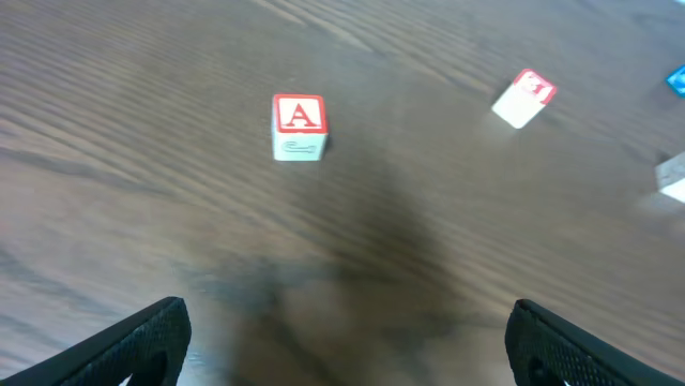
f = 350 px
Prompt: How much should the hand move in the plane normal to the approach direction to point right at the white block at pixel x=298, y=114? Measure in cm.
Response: 2.8cm left; 2.3cm up

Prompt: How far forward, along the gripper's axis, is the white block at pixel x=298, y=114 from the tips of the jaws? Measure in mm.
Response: about 137mm

